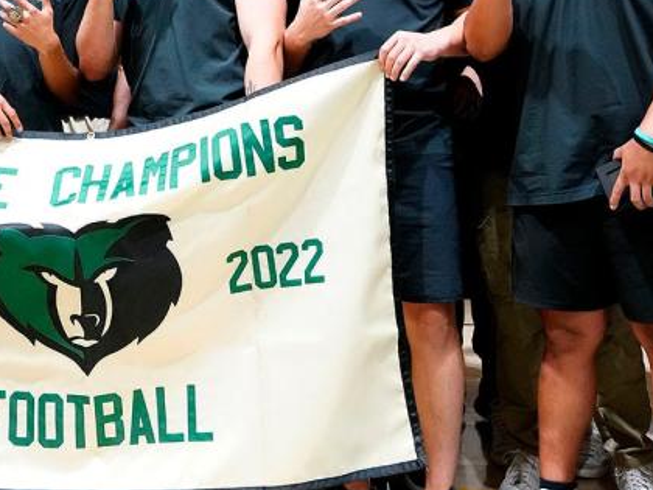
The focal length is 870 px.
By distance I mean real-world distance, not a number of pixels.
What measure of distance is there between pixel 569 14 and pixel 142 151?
1.18 meters

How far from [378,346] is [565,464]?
612 mm

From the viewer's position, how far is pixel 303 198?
2302 mm

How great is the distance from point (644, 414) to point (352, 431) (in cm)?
127

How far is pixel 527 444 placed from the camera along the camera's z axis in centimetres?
309

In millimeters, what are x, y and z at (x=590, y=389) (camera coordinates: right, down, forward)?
(684, 374, 2507)

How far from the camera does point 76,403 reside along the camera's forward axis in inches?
91.5

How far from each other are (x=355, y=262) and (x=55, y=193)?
0.83 metres

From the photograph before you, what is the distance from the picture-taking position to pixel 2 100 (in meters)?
2.29

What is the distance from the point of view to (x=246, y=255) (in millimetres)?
2300

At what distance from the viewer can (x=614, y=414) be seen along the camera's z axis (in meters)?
3.13

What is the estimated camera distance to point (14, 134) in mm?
2355

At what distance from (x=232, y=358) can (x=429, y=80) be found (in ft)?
3.06

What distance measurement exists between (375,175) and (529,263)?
1.56 feet

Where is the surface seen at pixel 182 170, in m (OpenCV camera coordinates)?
(-0.38, -0.20, 2.29)

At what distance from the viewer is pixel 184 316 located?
232cm

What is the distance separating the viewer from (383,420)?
2.32m

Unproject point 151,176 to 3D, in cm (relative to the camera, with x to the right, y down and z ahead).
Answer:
(-47, -18, 231)
